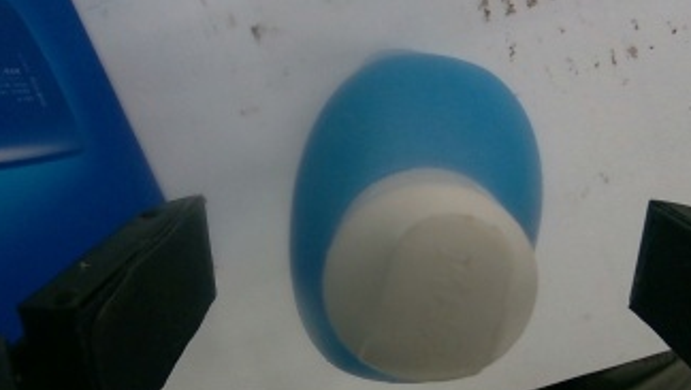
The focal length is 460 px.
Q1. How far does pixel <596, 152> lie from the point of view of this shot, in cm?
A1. approximately 24.6 cm

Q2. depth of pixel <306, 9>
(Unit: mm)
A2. approximately 235 mm

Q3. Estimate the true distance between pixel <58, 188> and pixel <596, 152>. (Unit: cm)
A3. approximately 26.1 cm

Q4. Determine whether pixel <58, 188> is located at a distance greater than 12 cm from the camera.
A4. yes

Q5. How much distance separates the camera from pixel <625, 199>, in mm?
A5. approximately 252 mm

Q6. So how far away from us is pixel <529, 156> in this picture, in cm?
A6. approximately 24.8 cm

